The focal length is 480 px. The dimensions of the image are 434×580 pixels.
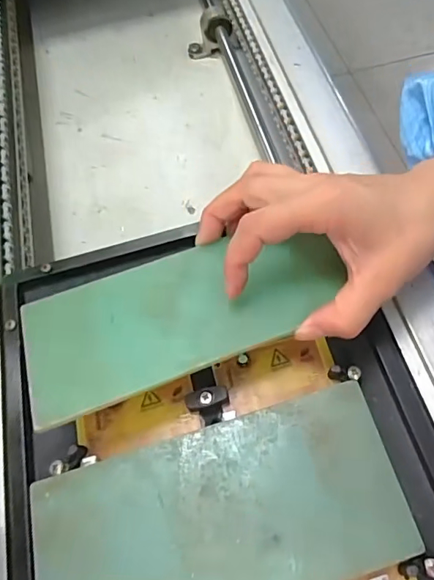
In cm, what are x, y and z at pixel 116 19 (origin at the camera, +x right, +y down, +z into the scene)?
(-13.4, -36.3, 63.1)

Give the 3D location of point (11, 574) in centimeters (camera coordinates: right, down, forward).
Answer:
(-10.4, 14.5, 27.0)

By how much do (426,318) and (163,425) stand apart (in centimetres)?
17.5

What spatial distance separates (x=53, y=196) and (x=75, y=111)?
0.121m

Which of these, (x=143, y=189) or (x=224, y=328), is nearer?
(x=224, y=328)

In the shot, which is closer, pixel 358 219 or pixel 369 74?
pixel 358 219

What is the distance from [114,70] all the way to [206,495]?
0.511 m

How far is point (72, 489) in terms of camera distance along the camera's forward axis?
275 millimetres

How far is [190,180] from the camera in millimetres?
501

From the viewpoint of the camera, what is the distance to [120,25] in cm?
62.2

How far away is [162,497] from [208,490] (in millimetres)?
24

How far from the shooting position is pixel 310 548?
0.247 meters

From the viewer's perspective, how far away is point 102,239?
48.5cm

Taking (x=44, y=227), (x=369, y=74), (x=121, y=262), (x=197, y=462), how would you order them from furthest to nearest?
1. (x=369, y=74)
2. (x=44, y=227)
3. (x=121, y=262)
4. (x=197, y=462)

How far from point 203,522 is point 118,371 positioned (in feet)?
0.292

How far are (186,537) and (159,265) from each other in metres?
0.151

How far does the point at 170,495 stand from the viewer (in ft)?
0.875

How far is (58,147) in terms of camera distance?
1.773 feet

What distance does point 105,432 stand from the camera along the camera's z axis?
0.296 meters

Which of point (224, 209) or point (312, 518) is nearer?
point (312, 518)

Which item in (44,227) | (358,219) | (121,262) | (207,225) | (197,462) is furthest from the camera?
(44,227)

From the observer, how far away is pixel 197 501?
0.862ft

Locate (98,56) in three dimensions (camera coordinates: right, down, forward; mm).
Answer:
(-147, -293, 596)
